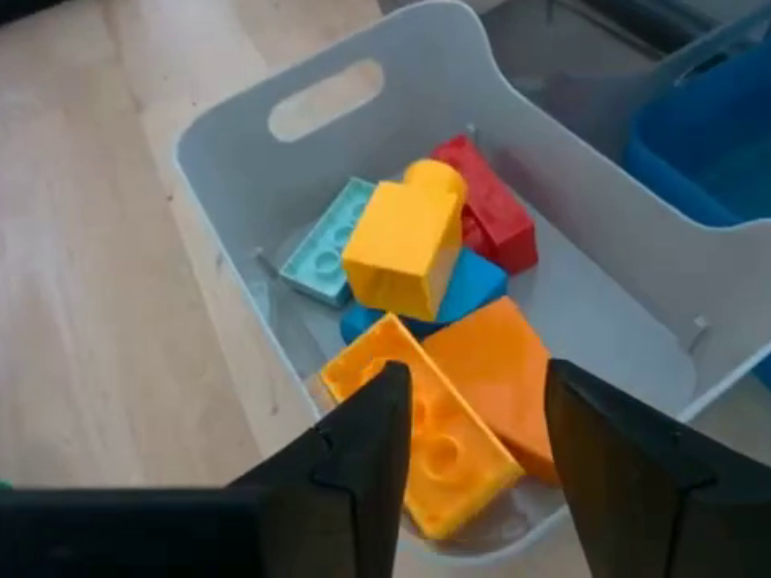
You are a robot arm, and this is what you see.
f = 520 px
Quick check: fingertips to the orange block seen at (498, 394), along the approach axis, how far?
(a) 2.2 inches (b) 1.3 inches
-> a
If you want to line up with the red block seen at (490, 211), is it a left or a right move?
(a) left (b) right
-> b
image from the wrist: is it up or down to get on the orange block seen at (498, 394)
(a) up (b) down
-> b
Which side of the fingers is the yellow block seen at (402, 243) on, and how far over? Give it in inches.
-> Left by 0.7 inches.
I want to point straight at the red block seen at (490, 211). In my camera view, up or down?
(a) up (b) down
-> a
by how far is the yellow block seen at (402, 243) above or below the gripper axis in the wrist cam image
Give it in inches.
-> Up by 0.4 inches.
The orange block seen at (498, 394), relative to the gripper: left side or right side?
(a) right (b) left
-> a
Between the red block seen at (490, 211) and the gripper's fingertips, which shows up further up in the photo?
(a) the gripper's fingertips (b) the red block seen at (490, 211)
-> b
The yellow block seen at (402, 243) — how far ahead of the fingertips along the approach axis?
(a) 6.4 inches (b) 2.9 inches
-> b
